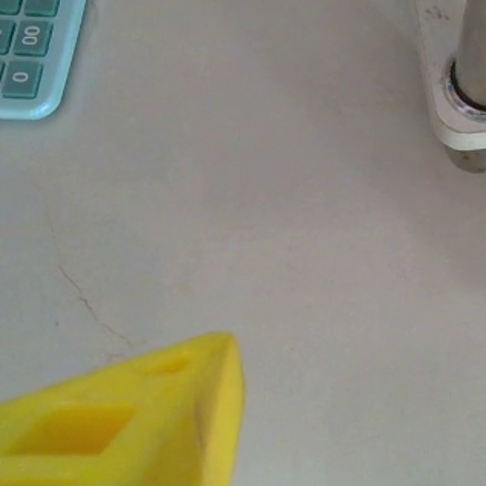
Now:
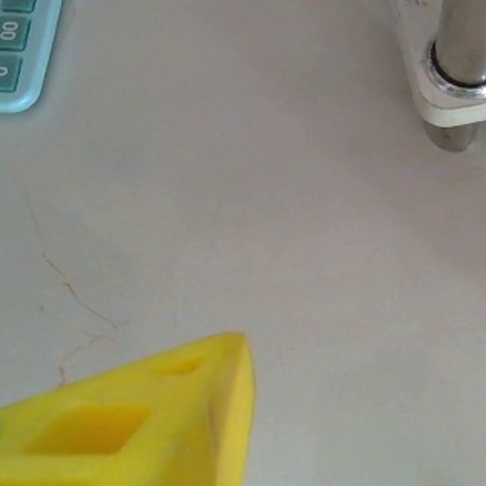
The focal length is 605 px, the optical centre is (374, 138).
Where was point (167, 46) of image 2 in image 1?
[191, 53]
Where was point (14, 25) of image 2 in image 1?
[36, 29]
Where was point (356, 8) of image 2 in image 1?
[387, 15]
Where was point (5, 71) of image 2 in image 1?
[26, 77]
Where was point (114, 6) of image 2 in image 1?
[137, 11]
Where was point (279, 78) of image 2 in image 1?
[305, 89]
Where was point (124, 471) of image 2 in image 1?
on the gripper
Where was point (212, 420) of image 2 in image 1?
on the gripper
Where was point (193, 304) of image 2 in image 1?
[212, 324]
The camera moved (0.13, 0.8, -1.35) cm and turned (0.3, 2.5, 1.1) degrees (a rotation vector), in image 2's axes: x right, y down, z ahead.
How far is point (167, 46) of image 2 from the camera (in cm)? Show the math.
In image 1: (191, 53)
Lens distortion: small
With the camera's turn undone = (191, 53) rotated by (-0.3, -2.5, -1.1) degrees = (160, 59)
Disparity in y = 59 - 46 = 13 px
Pixels from centre = 59 - 138 = -79 px
Depth = (focal length · move down - pixels from centre · move ahead) / disparity = (605 · 0.8 - (-79) · (-1.35)) / 13 = (484 - 106.65) / 13 = 377.35 / 13 = 29.0 cm
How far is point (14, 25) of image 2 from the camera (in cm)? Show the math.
In image 1: (36, 29)
Lens distortion: small
With the camera's turn undone = (36, 29) rotated by (-0.3, -2.5, -1.1) degrees = (-1, 36)
Disparity in x = -1 - 14 = -15 px
Pixels from centre = -1 - 374 = -375 px
Depth = (focal length · move right - pixels from centre · move ahead) / disparity = (605 · 0.13 - (-375) · (-1.35)) / (-15) = (78.65 - 506.25) / (-15) = -427.6 / (-15) = 28.5 cm
